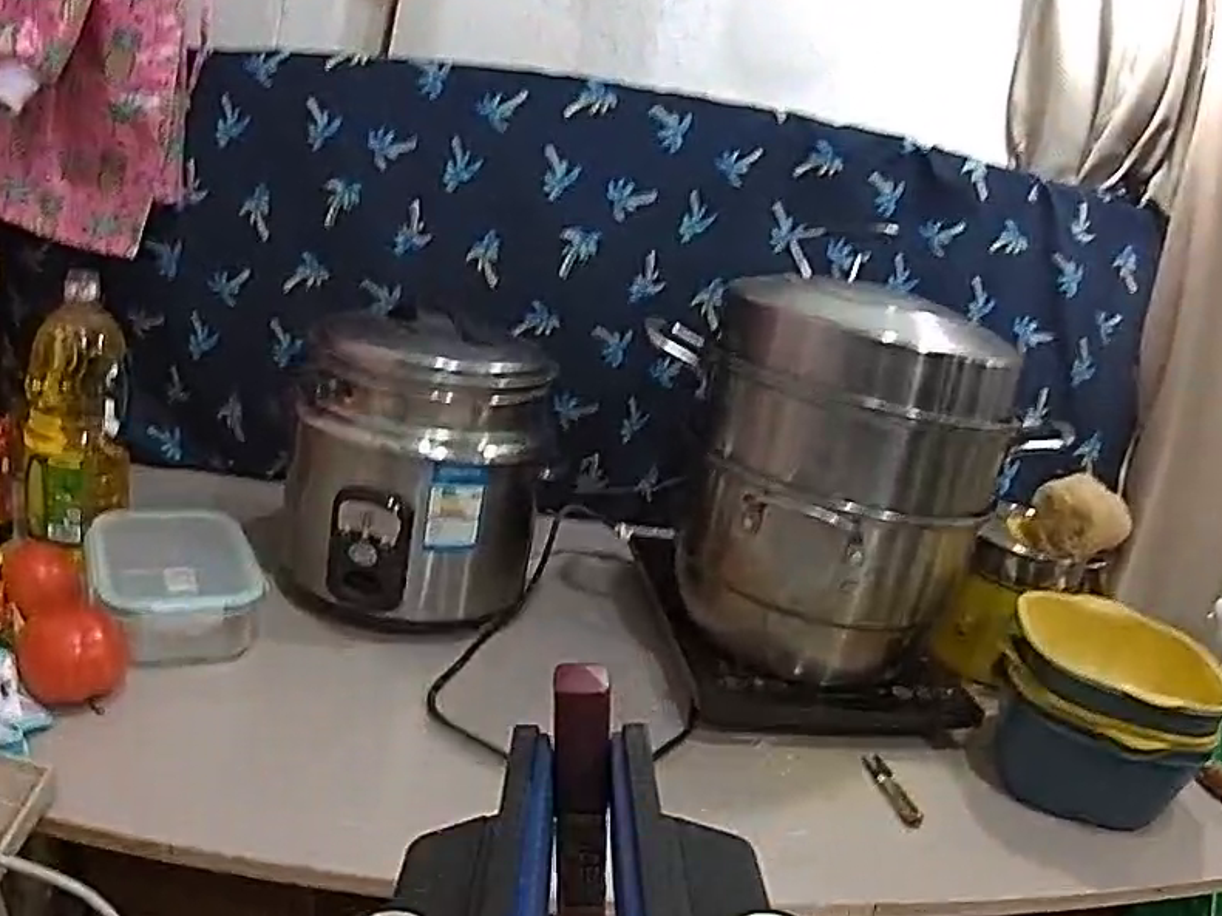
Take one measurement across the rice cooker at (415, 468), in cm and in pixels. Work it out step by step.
Actual span ≈ 22.0 cm
Edge pixels: (292, 455), (538, 481)
Span in pixels = √((538 − 292)² + (481 − 455)²) = 247 px
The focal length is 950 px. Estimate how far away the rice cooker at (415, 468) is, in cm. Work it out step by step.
Distance = focal length × actual span / span in pixels = 950 × 22.0 / 247 = 84.6 cm
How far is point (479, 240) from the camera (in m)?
1.01
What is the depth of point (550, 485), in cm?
115.7
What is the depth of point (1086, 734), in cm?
68.0
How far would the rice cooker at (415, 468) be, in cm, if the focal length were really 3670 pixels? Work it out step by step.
Distance = focal length × actual span / span in pixels = 3670 × 22.0 / 247 = 326.9 cm
